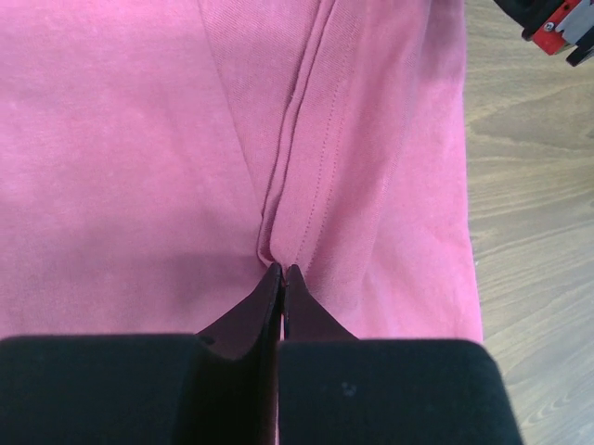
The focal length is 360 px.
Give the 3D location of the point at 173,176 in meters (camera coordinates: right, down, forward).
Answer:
(-0.051, -0.020, 0.145)

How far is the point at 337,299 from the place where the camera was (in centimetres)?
18.5

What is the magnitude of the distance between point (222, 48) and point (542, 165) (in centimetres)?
23.5

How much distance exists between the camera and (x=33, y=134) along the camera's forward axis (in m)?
0.12

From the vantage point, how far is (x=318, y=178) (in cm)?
16.9

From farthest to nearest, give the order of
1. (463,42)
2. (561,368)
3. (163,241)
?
(561,368)
(463,42)
(163,241)

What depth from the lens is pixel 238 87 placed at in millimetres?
149

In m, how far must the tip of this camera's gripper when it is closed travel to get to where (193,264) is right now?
0.04

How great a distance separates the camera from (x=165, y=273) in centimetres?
15.4

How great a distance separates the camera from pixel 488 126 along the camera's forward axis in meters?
0.22

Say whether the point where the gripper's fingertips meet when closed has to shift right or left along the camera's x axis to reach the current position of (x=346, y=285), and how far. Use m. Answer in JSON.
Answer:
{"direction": "right", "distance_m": 0.030}

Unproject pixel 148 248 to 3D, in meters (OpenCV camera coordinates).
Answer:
(-0.062, 0.009, 0.148)

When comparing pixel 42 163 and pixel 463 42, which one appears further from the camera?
pixel 463 42

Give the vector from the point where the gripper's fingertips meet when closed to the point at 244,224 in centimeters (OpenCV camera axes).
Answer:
(-1.8, -2.0, 1.4)

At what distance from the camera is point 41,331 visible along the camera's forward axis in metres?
0.14

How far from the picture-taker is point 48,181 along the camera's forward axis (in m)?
0.12

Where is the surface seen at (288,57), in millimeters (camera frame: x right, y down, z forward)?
(-5, -72, 155)

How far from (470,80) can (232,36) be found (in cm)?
13.8

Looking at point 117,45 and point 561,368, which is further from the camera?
point 561,368

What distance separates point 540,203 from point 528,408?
0.683 ft

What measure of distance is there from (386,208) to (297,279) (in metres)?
0.09

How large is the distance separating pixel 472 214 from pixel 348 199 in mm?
109

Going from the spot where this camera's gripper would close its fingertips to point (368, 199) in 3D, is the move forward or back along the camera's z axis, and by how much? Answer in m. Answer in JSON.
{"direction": "forward", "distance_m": 0.021}

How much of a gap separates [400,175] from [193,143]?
0.350ft

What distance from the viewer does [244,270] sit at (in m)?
0.17

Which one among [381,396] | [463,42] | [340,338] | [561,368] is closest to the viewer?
[381,396]
